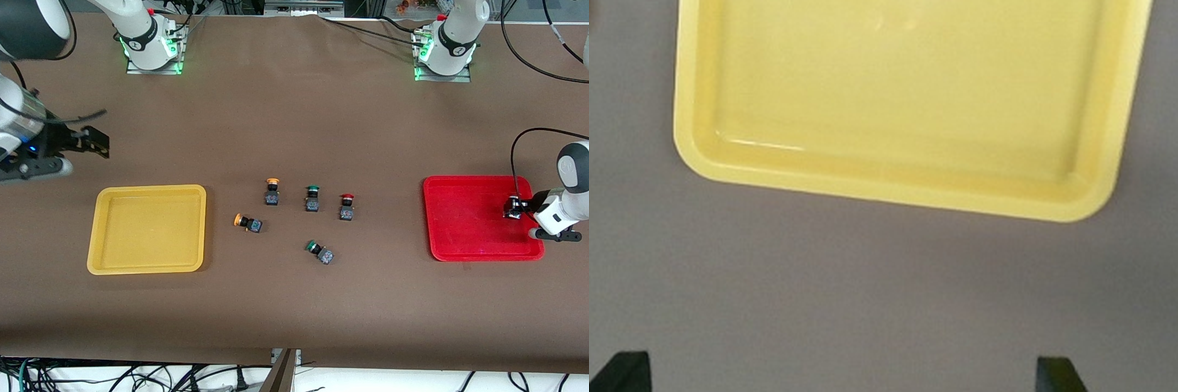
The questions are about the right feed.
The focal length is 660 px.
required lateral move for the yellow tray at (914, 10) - right
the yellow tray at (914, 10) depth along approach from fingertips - 34.4 cm
